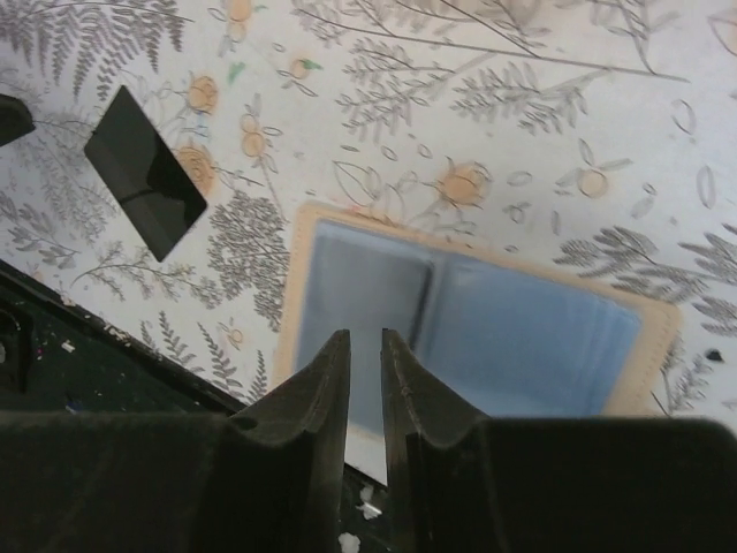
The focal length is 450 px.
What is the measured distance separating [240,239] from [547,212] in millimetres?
149

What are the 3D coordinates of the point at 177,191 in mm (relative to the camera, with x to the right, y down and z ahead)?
(-104, -49, 244)

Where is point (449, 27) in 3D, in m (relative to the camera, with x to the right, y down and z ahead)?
(0.031, -0.097, 0.172)

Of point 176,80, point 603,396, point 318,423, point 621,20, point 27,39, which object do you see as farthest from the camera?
point 27,39

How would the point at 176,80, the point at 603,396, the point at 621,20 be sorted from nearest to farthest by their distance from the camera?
the point at 621,20
the point at 603,396
the point at 176,80

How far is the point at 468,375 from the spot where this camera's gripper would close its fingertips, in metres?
0.06

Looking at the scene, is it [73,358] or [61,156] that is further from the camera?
[73,358]

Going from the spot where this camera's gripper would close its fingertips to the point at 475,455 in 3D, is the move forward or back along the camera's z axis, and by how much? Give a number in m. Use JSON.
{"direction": "back", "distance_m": 0.113}

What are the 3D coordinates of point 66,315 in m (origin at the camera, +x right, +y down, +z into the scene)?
(-0.219, 0.024, 0.323)

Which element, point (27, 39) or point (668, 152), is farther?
point (27, 39)

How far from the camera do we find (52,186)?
0.29 metres

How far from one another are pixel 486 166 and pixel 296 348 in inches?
4.89

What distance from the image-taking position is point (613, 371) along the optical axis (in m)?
0.17

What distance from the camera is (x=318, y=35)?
0.19 m

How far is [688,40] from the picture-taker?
0.472 feet

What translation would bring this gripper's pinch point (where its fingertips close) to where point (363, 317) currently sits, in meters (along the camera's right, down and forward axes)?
(-0.001, -0.003, 0.056)

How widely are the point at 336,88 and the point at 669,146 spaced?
0.426 ft

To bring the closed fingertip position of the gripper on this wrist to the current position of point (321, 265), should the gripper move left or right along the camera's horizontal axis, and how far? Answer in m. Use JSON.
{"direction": "left", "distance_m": 0.020}

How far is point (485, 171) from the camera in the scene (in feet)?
0.58

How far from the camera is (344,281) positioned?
0.657 feet

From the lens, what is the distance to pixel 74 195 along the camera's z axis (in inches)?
11.01

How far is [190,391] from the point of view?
0.922 ft

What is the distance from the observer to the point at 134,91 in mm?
243

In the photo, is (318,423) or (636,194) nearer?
(318,423)

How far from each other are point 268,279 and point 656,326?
172mm

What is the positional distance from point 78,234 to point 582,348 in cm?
29.5

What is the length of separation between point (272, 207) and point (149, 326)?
0.12 meters
